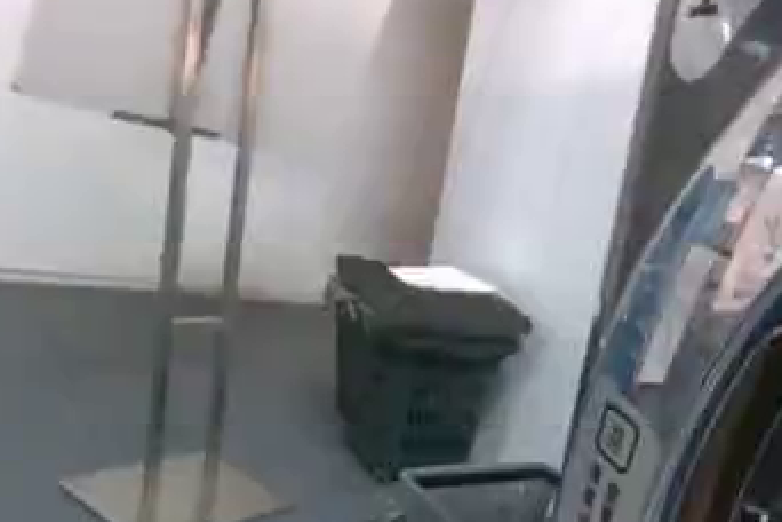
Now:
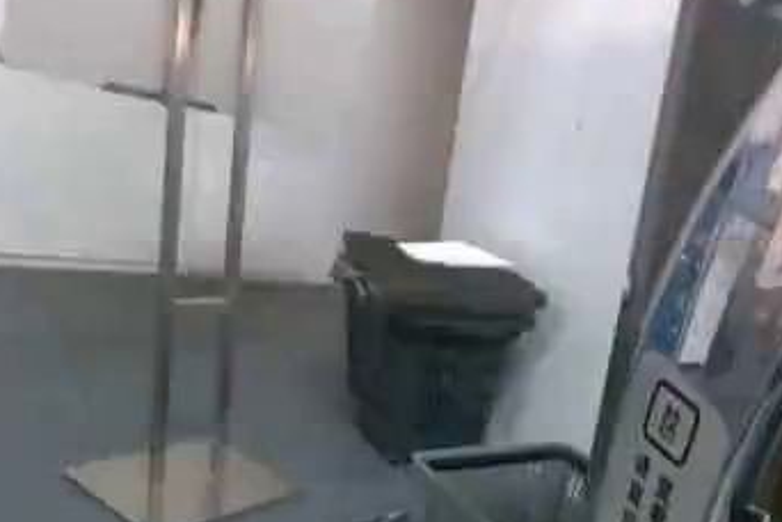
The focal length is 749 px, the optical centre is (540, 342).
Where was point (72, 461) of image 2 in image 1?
[67, 474]
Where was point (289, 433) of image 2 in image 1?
[279, 450]
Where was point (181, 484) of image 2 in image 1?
[175, 497]
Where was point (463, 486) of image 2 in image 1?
[448, 502]
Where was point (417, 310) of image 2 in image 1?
[407, 332]
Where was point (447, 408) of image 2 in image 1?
[433, 427]
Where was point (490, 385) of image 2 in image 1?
[477, 406]
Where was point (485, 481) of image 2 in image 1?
[470, 498]
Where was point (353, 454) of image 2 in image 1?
[342, 471]
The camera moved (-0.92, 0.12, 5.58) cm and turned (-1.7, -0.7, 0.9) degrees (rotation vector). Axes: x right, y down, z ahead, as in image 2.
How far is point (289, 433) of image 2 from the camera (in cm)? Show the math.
Match in image 1: (279, 450)
Lens distortion: small
With the camera's turn undone = (279, 450) rotated by (1.7, 0.7, -0.9) degrees = (292, 431)
Parallax in x = 292 − 289 = 3 px, too small to triangulate
Depth by eye ≈ 179.6 cm
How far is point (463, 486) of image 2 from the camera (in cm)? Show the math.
Match in image 1: (448, 502)
Lens distortion: small
With the camera's turn undone = (448, 502) rotated by (1.7, 0.7, -0.9) degrees = (460, 480)
Parallax in y = 480 − 486 = -6 px, too small to triangulate
Depth by eye ≈ 119.1 cm
